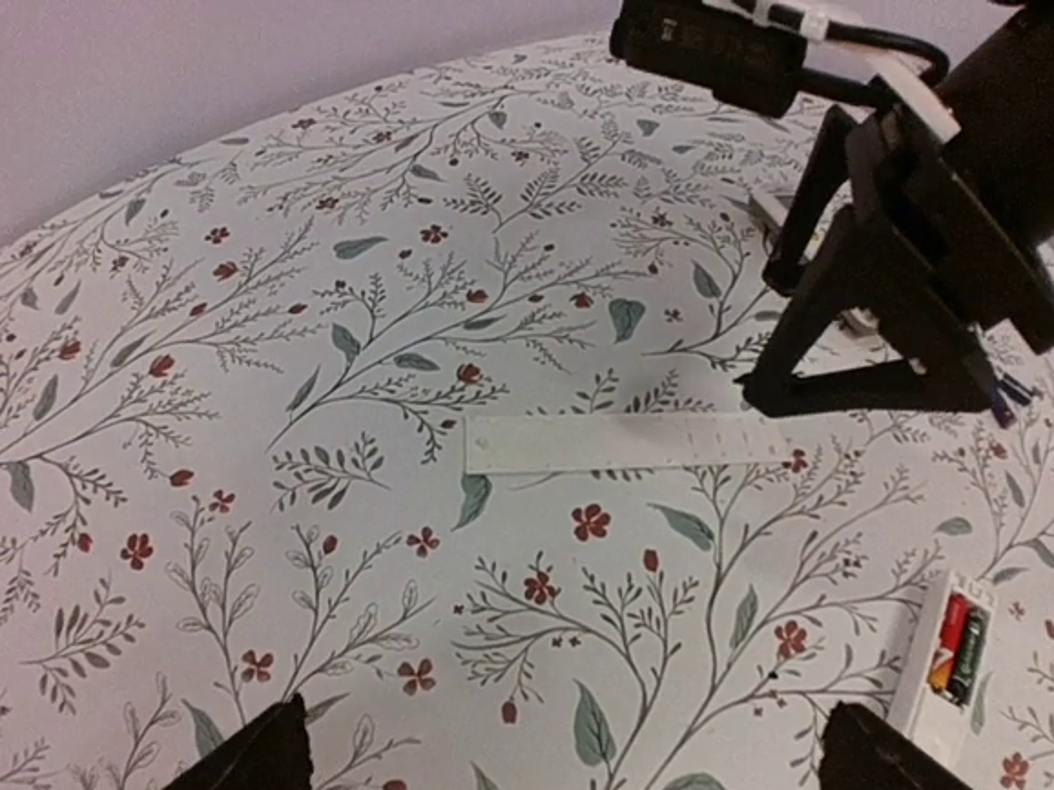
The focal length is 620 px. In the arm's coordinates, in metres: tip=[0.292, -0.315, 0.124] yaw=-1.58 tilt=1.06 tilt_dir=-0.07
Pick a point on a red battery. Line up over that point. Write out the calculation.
Red battery: at (956, 610)
Spot straight below the gripper: (528, 780)
Offset right in the image ≈ 0.176 m
Offset up in the image ≈ 0.053 m
Image right, in the arm's axes = (cos(yaw), sin(yaw)) = (cos(-1.58), sin(-1.58)) = (-0.009, -1.000)
Image up, in the arm's axes = (-sin(yaw), cos(yaw)) = (1.000, -0.009)
Move = offset right × image right + offset up × image up = 0.176 × (-0.009, -1.000) + 0.053 × (1.000, -0.009) = (0.051, -0.176) m
New position = tip + move = (0.292, -0.315) + (0.051, -0.176) = (0.343, -0.491) m
Distance to move = √(0.051² + (-0.176)²) = 0.183 m
Lined up already (within 0.02 m)? 0.183 ≥ 0.02, so no
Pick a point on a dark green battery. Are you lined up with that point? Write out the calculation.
Dark green battery: at (960, 688)
Spot straight below the gripper: (528, 780)
Offset right in the image ≈ 0.169 m
Offset up in the image ≈ 0.019 m
Image right, in the arm's axes = (cos(yaw), sin(yaw)) = (cos(-1.58), sin(-1.58)) = (-0.009, -1.000)
Image up, in the arm's axes = (-sin(yaw), cos(yaw)) = (1.000, -0.009)
Move = offset right × image right + offset up × image up = 0.169 × (-0.009, -1.000) + 0.019 × (1.000, -0.009) = (0.017, -0.169) m
New position = tip + move = (0.292, -0.315) + (0.017, -0.169) = (0.309, -0.484) m
Distance to move = √(0.017² + (-0.169)²) = 0.170 m
Lined up (within 0.02 m)? 0.170 ≥ 0.02, so no
